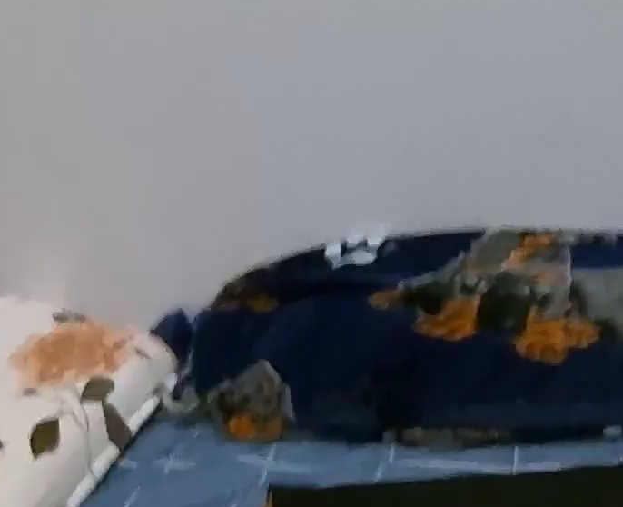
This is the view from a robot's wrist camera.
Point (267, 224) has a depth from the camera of 29.5 in.
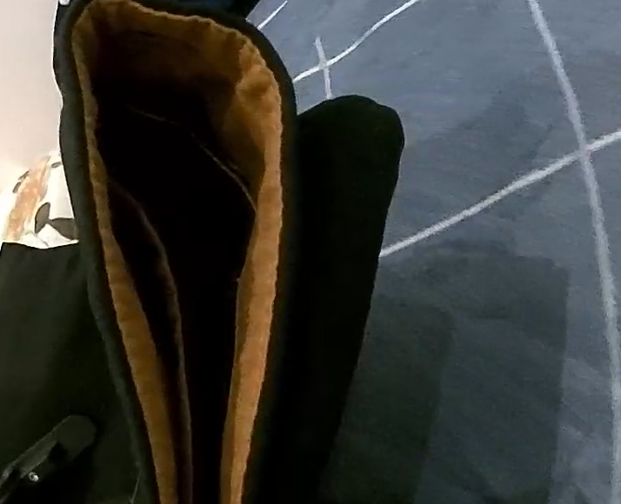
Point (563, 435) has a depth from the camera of 5.2 in.
